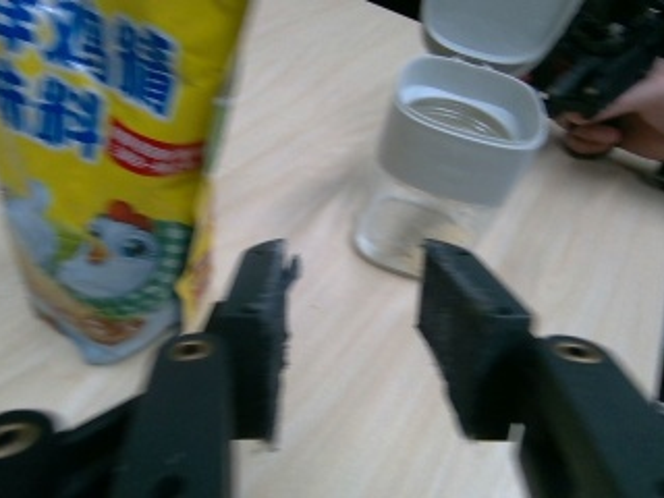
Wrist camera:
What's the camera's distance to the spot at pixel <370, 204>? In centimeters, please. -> 31.3 cm
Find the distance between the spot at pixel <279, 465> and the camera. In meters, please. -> 0.193 m
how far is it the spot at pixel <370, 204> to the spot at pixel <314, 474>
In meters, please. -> 0.178 m
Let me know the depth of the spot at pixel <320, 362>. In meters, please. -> 0.229 m
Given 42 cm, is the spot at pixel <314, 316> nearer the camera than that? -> yes
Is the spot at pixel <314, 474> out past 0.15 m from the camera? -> yes
